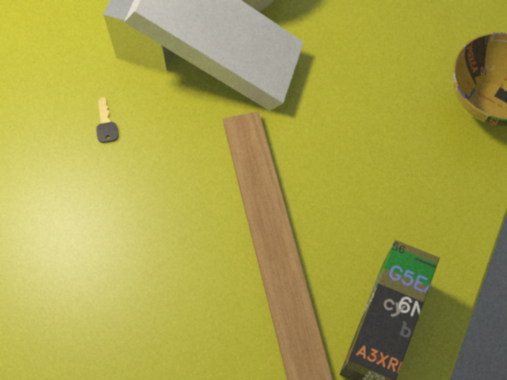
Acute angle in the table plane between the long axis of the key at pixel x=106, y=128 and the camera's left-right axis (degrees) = 79°
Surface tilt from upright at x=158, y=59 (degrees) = 0°
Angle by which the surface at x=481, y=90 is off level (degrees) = 0°
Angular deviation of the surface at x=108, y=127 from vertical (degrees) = 89°
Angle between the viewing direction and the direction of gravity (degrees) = 24°
